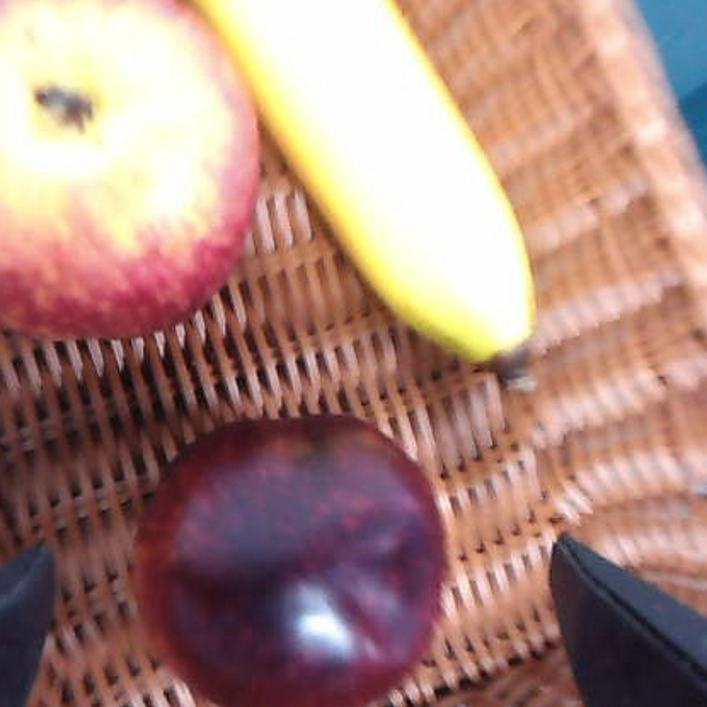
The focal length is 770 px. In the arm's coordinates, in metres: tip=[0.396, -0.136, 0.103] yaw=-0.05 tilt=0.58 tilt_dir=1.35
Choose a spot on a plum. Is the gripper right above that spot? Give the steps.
Plum: pixel (293, 564)
Where the gripper would land: (306, 562)
Offset right in the image ≈ -0.002 m
Offset up in the image ≈ 0.000 m
Image right, in the arm's axes = (cos(yaw), sin(yaw)) = (cos(-0.05), sin(-0.05)) = (0.999, -0.050)
Image up, in the arm's axes = (-sin(yaw), cos(yaw)) = (0.050, 0.999)
Move = offset right × image right + offset up × image up = -0.002 × (0.999, -0.050) + 0.000 × (0.050, 0.999) = (-0.002, 0.000) m
New position = tip + move = (0.396, -0.136) + (-0.002, 0.000) = (0.394, -0.136) m
Distance to move = √((-0.002)² + 0.000²) = 0.002 m
Lined up (within 0.02 m)? 0.002 < 0.02, so yes
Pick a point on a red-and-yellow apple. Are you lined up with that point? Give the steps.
Red-and-yellow apple: pixel (74, 147)
Where the gripper would land: (306, 562)
Offset right in the image ≈ -0.040 m
Offset up in the image ≈ 0.069 m
Image right, in the arm's axes = (cos(yaw), sin(yaw)) = (cos(-0.05), sin(-0.05)) = (0.999, -0.050)
Image up, in the arm's axes = (-sin(yaw), cos(yaw)) = (0.050, 0.999)
Move = offset right × image right + offset up × image up = -0.040 × (0.999, -0.050) + 0.069 × (0.050, 0.999) = (-0.037, 0.071) m
New position = tip + move = (0.396, -0.136) + (-0.037, 0.071) = (0.359, -0.065) m
Distance to move = √((-0.037)² + 0.071²) = 0.080 m
Lined up (within 0.02 m)? 0.080 ≥ 0.02, so no
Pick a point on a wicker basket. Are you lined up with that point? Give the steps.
Wicker basket: pixel (704, 394)
Where the gripper would land: (306, 562)
Offset right in the image ≈ 0.085 m
Offset up in the image ≈ 0.034 m
Image right, in the arm's axes = (cos(yaw), sin(yaw)) = (cos(-0.05), sin(-0.05)) = (0.999, -0.050)
Image up, in the arm's axes = (-sin(yaw), cos(yaw)) = (0.050, 0.999)
Move = offset right × image right + offset up × image up = 0.085 × (0.999, -0.050) + 0.034 × (0.050, 0.999) = (0.087, 0.030) m
New position = tip + move = (0.396, -0.136) + (0.087, 0.030) = (0.483, -0.106) m
Distance to move = √(0.087² + 0.030²) = 0.092 m
Lined up (within 0.02 m)? 0.092 ≥ 0.02, so no
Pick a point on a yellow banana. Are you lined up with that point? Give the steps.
Yellow banana: pixel (362, 157)
Where the gripper would land: (306, 562)
Offset right in the image ≈ 0.015 m
Offset up in the image ≈ 0.086 m
Image right, in the arm's axes = (cos(yaw), sin(yaw)) = (cos(-0.05), sin(-0.05)) = (0.999, -0.050)
Image up, in the arm's axes = (-sin(yaw), cos(yaw)) = (0.050, 0.999)
Move = offset right × image right + offset up × image up = 0.015 × (0.999, -0.050) + 0.086 × (0.050, 0.999) = (0.019, 0.085) m
New position = tip + move = (0.396, -0.136) + (0.019, 0.085) = (0.415, -0.051) m
Distance to move = √(0.019² + 0.085²) = 0.087 m
Lined up (within 0.02 m)? 0.087 ≥ 0.02, so no
